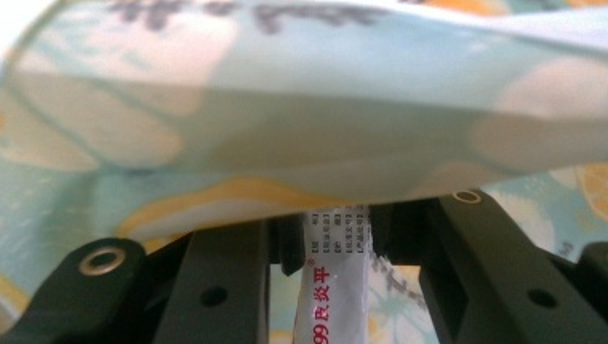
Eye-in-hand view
how far is it point (13, 264) to the white tube at (332, 306)
[centimetres]
around 9.5 cm
which is nearer, the white tube at (332, 306) or point (146, 268)
point (146, 268)
please estimate depth for point (13, 264)
[centimetres]
around 10.4 cm
